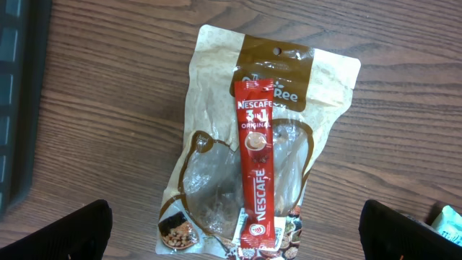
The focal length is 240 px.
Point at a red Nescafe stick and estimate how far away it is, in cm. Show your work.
Location: (254, 91)
Edges: (241, 163), (273, 163)
Span in the image = 273 − 241 = 32 px
Real span ≈ 2.8 cm
Depth = focal length × real span / span in the image = 240 × 2.8 / 32 = 21.0 cm
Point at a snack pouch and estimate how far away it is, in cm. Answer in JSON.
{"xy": [313, 74], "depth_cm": 21.7}
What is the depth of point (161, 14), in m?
0.23
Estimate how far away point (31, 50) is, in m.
0.21
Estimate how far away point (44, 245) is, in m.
0.06
